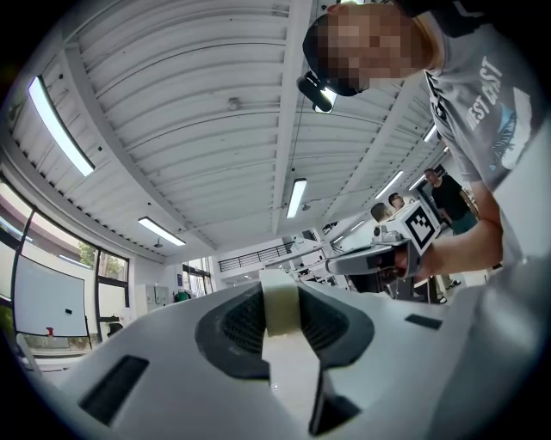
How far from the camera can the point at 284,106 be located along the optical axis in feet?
3.811

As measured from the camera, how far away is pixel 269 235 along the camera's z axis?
167.91 inches

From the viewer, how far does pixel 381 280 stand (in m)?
0.180

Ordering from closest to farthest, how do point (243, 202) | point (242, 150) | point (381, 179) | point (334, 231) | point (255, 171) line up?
point (242, 150) < point (255, 171) < point (243, 202) < point (381, 179) < point (334, 231)

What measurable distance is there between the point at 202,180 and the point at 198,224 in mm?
1330

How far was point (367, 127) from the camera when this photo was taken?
1.707 m

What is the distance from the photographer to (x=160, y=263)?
128.73 inches

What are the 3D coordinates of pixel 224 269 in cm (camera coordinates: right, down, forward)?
(-282.2, 266.0, 635.6)

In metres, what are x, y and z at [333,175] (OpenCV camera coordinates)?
(1.247, -0.977, 2.701)

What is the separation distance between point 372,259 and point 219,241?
13.677 ft

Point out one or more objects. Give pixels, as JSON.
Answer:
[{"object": "block", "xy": [281, 302]}]

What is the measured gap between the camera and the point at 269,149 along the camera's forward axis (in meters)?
1.704

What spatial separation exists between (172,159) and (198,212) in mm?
1246

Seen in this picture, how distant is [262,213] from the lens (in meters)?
2.983

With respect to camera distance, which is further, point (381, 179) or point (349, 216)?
point (349, 216)

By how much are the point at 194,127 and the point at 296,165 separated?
160.9cm

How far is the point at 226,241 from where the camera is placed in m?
3.945

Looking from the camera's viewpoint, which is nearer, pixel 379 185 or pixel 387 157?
pixel 387 157
